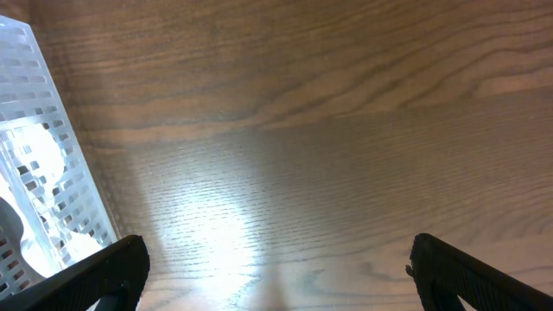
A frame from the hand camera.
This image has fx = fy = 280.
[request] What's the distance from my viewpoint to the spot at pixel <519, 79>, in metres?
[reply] 0.283 m
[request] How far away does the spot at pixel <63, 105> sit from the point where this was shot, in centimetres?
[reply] 27.2 cm
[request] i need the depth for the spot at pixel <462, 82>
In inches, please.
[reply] 11.1 in
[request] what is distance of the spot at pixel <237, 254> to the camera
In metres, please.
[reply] 0.327 m
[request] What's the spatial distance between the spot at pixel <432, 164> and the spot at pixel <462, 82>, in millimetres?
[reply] 89 mm
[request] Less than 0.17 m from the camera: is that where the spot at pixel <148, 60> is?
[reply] No
